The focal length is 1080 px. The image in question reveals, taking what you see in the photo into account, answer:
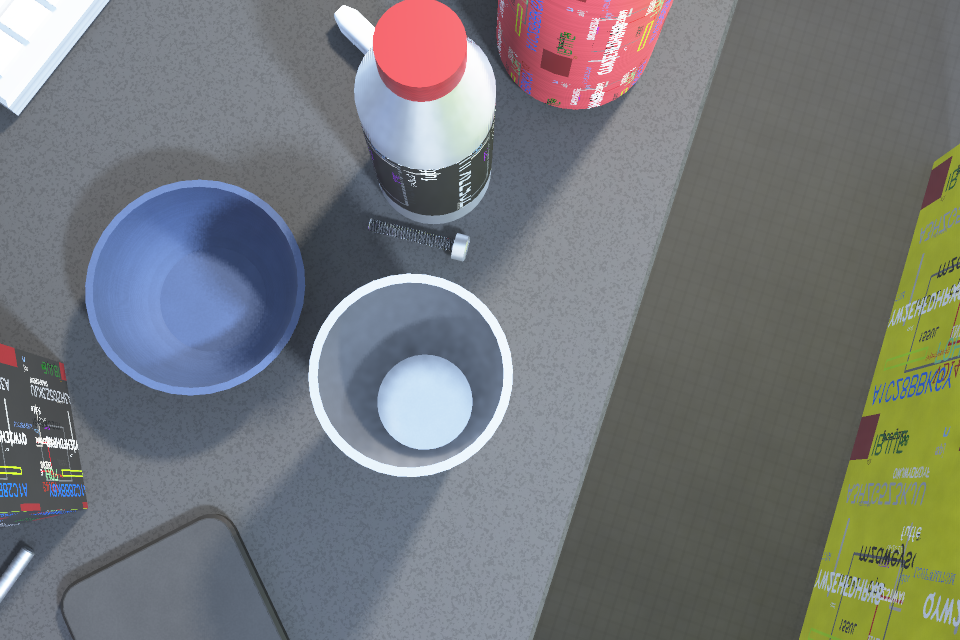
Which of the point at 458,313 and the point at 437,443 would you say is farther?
the point at 437,443

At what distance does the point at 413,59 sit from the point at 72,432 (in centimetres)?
22.7

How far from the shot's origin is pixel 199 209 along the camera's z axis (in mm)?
456

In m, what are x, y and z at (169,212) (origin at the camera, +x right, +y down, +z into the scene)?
(-0.130, -0.045, 0.453)

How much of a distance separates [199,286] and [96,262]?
0.046 m

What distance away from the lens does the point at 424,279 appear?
35.5cm

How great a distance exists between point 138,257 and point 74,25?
0.110m

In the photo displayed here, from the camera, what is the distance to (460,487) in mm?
457

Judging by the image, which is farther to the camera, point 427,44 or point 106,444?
point 106,444

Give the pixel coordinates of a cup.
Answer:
[410,375]

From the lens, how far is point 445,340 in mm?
427

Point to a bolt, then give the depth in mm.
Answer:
(423, 238), 466 mm

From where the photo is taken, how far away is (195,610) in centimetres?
44.0

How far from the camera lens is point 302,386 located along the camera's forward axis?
0.463m

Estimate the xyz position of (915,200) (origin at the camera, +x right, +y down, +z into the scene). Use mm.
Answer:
(492, -135, 1225)

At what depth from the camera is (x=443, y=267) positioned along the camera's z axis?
47.2 centimetres

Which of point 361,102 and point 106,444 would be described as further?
point 106,444

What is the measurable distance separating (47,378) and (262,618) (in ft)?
0.429

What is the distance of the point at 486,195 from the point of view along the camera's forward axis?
0.477m
